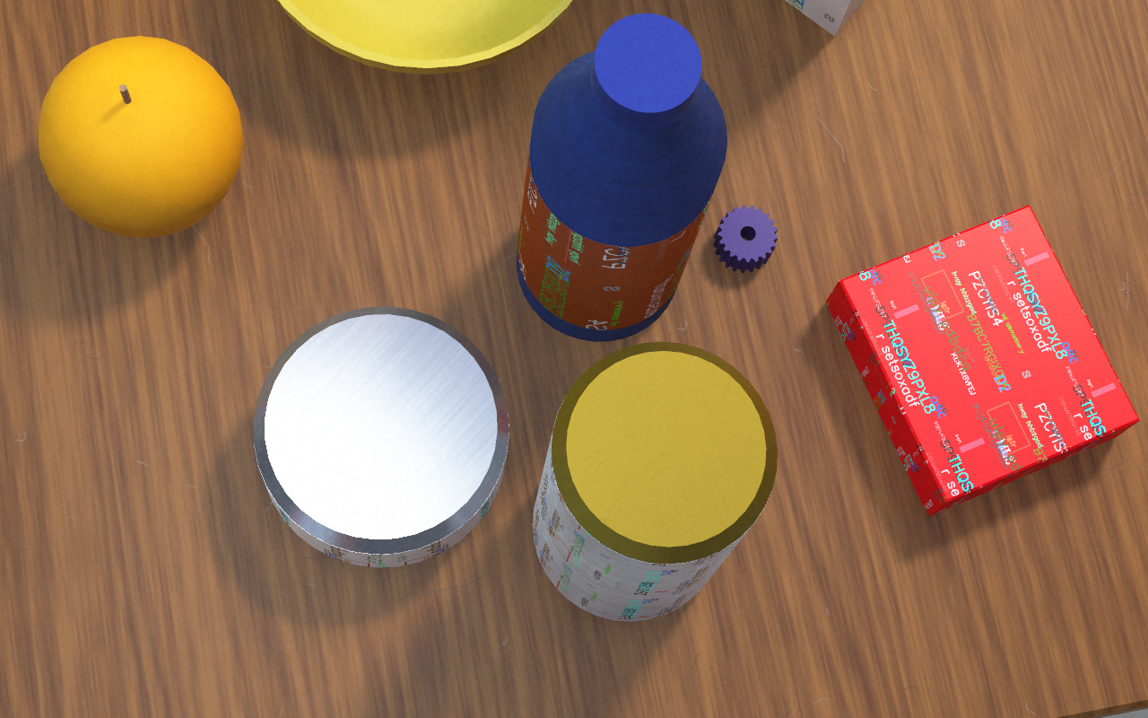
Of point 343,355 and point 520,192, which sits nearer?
point 343,355

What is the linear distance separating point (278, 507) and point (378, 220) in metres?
0.117

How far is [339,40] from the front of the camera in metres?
0.681

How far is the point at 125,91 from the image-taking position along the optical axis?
63.3 centimetres

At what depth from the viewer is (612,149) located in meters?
0.561

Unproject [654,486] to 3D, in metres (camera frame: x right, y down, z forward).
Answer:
(0.023, 0.037, 0.559)

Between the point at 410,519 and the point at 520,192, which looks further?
the point at 520,192

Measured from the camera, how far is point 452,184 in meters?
0.710

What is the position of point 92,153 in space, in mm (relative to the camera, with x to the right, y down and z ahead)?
(-158, -68, 642)

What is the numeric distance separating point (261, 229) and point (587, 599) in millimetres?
180

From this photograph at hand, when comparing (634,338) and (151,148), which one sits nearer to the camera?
(151,148)

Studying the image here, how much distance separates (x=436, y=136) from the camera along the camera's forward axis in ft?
2.344

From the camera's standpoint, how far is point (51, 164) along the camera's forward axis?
0.653 metres

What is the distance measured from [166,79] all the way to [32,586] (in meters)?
0.177

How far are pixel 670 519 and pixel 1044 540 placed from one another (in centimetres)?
19.2

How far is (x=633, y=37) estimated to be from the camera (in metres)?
0.542

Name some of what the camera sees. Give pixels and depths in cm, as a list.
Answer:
- box (979, 359): 67.7 cm

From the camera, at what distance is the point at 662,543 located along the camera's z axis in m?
0.554
